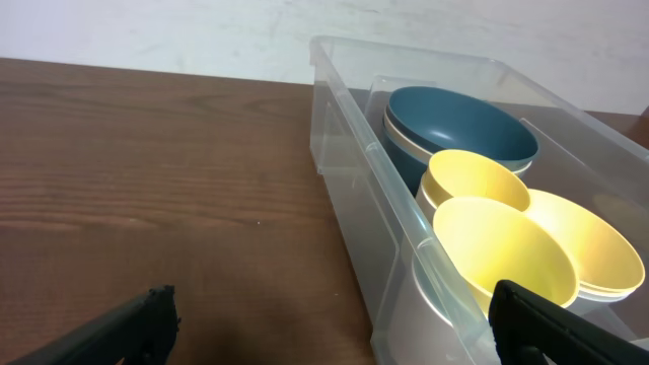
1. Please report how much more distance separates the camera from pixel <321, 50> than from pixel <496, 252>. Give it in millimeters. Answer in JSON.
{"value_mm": 142}
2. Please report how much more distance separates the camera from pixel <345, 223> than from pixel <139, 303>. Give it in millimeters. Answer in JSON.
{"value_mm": 236}
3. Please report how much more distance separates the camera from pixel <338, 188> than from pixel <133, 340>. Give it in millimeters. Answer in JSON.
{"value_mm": 257}
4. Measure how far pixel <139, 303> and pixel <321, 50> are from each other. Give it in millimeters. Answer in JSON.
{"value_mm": 312}
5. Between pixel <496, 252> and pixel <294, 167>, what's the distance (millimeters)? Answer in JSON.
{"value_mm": 259}
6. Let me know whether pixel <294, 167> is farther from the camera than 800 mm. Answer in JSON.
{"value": false}
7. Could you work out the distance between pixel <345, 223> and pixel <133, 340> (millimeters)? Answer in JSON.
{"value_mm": 247}
